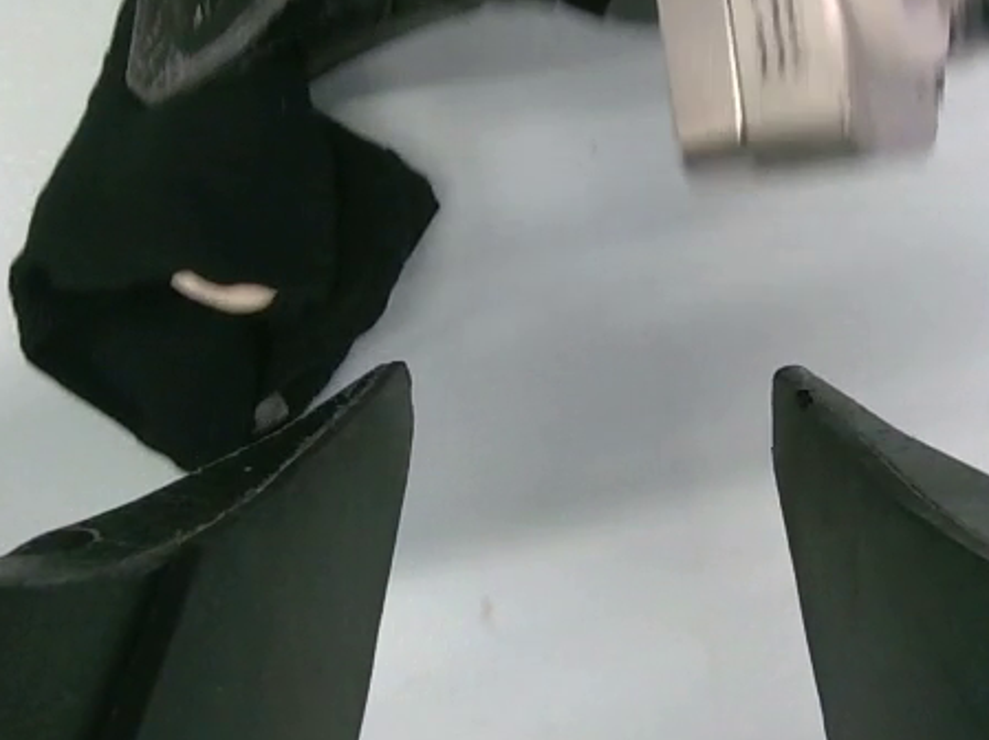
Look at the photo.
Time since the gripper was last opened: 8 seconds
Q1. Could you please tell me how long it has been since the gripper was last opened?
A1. It has been 8 seconds since the gripper was last opened.

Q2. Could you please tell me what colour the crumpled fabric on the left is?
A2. The crumpled fabric on the left is black.

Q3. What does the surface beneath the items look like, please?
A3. It is a plain, smooth, pale white or light grey surface.

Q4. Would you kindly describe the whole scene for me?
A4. Two dark gripper fingers reach in from the bottom corners over a pale surface. A piece of dark fabric lies on the left with a small light-coloured patch showing near its middle. At the top right there is a blurry beige and metallic-looking object, and another dark object enters along the top edge.

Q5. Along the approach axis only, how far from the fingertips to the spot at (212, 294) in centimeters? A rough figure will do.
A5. Still 4 centimeters.

